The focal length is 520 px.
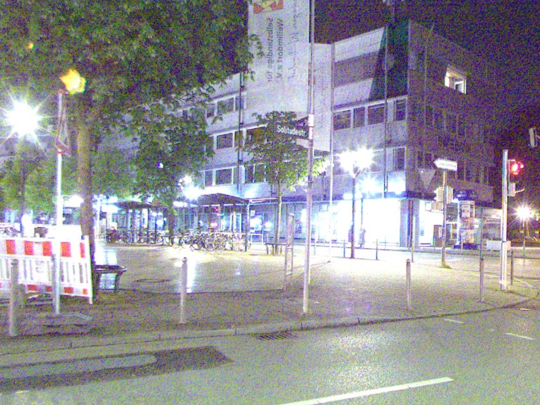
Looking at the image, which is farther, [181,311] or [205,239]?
[205,239]

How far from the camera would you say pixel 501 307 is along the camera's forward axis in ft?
30.4

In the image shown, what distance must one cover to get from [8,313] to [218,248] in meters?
16.7

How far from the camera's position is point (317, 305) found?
9.05 m

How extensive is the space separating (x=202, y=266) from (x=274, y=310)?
769 centimetres

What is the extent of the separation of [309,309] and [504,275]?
9.28m

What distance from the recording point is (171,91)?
1021cm

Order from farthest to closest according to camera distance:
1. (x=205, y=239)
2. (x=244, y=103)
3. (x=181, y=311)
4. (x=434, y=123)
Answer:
(x=434, y=123) → (x=205, y=239) → (x=244, y=103) → (x=181, y=311)

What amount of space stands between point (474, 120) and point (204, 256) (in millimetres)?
33901

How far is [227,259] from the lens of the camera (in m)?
18.2

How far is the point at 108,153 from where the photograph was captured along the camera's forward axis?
40206mm

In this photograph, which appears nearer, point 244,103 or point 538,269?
point 244,103

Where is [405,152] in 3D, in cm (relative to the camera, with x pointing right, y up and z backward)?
(1010, 361, -3811)

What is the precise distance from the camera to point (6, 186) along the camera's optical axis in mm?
63609

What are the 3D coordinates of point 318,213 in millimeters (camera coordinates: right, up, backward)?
(4404, -922, -46541)

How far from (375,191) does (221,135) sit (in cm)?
2339

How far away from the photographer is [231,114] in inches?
2133

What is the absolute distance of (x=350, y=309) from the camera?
8764 mm

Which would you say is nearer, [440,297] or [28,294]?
[28,294]

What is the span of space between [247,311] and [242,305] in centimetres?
52

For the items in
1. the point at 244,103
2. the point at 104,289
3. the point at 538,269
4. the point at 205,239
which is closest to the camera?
the point at 104,289

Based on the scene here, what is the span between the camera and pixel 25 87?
9627 millimetres

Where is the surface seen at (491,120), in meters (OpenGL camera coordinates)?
(20.01, 7.22, -45.24)
